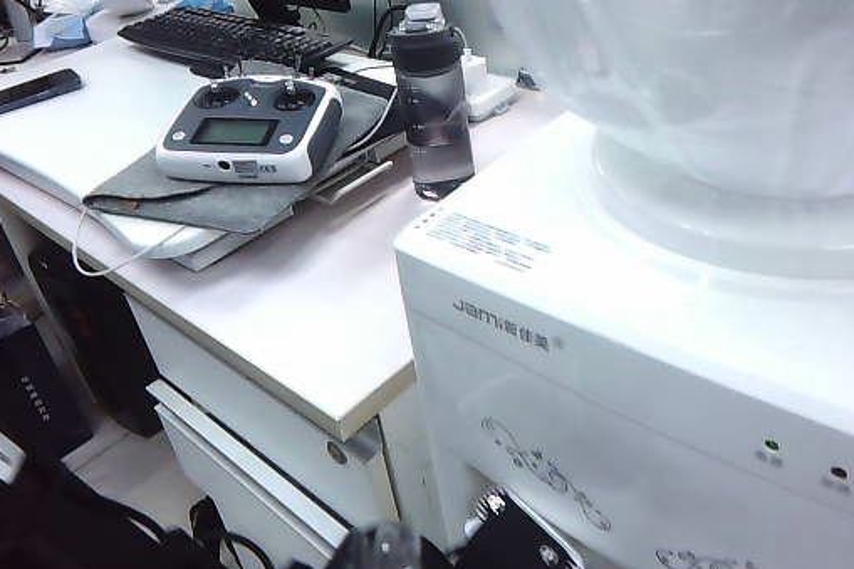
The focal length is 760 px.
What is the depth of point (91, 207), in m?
0.795
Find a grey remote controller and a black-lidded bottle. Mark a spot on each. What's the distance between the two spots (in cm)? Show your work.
Grey remote controller: pixel (245, 130), depth ~ 78.8 cm
Black-lidded bottle: pixel (430, 109), depth ~ 78.8 cm
Gap across the image ~ 19.2 cm
Depth gap = 78.8 - 78.8 = 0.0 cm
Distance = sqrt(gap across the image**2 + depth gap**2) = sqrt(19.2**2 + 0.0**2) = 19.2 cm
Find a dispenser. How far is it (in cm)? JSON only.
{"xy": [645, 395], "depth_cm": 32.3}
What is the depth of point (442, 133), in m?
0.803
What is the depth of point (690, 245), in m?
0.349
